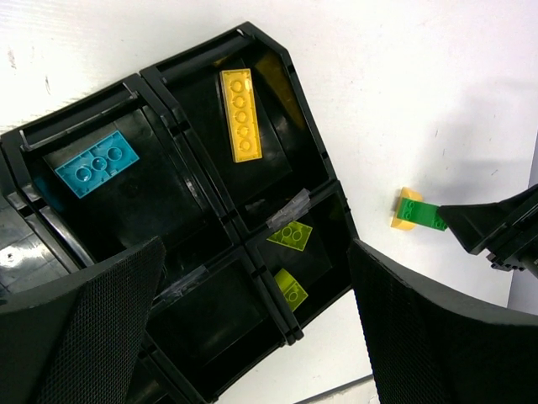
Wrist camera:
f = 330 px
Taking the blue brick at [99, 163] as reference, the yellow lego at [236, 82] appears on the right side in the photo.
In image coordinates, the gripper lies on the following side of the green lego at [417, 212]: left.
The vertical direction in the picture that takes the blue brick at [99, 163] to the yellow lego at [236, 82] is up.
